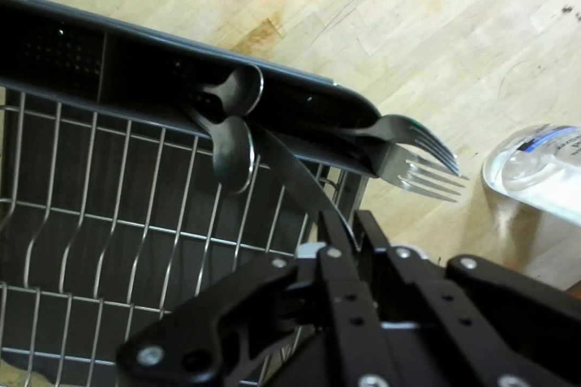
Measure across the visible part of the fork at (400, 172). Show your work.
Actual size: about 2.5 cm
Endpoints: (395, 185), (411, 152)
Apparent size = sqrt((411 - 395)^2 + (185 - 152)^2) = 37 px
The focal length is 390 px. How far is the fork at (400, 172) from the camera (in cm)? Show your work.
Depth = focal length * actual size / apparent size = 390 * 2.5 / 37 = 26.4 cm
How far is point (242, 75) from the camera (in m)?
0.237
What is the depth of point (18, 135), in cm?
35.2
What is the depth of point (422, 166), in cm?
27.5
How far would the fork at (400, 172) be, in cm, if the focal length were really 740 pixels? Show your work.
Depth = focal length * actual size / apparent size = 740 * 2.5 / 37 = 50.0 cm
